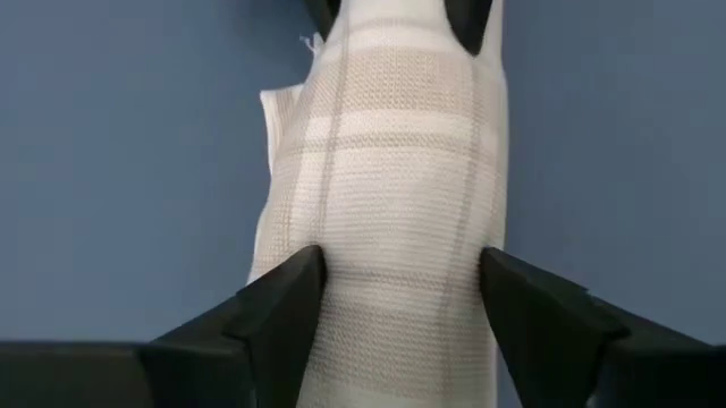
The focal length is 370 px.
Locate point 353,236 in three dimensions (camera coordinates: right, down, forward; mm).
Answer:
(-4, 8, 104)

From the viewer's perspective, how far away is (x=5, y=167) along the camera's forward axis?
182 millimetres

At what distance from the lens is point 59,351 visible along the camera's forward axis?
1.38 inches

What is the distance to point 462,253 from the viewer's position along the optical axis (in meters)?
0.105

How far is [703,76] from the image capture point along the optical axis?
0.169 meters

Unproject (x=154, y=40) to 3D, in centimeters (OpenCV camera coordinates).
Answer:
(-11.5, -9.1, 19.8)

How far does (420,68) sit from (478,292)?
69 mm

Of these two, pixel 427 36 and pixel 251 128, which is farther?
pixel 251 128

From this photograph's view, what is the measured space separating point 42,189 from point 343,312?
0.173m

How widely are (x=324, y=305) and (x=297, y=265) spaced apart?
0.021 m

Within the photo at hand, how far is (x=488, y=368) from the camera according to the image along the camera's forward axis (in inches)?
4.39

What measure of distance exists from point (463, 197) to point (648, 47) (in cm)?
14.9

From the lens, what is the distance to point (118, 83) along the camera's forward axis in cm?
19.2

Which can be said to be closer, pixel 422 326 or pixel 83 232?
pixel 422 326

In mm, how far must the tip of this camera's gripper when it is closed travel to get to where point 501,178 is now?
45

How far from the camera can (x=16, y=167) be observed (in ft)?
0.597

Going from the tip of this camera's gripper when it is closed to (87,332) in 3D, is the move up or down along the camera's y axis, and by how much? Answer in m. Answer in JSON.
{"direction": "down", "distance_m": 0.035}

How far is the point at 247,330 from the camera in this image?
60 mm

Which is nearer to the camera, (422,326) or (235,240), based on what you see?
(422,326)

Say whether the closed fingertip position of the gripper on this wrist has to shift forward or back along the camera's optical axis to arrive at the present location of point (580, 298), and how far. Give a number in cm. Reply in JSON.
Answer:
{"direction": "back", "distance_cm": 3.7}

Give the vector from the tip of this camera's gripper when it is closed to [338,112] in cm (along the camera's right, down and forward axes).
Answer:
(-1.8, -4.8, 0.2)

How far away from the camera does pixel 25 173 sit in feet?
0.592

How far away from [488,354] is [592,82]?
0.140 m

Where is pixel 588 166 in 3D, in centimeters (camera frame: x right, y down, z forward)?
(9.8, -1.8, 16.1)

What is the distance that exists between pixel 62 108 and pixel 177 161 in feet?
0.243
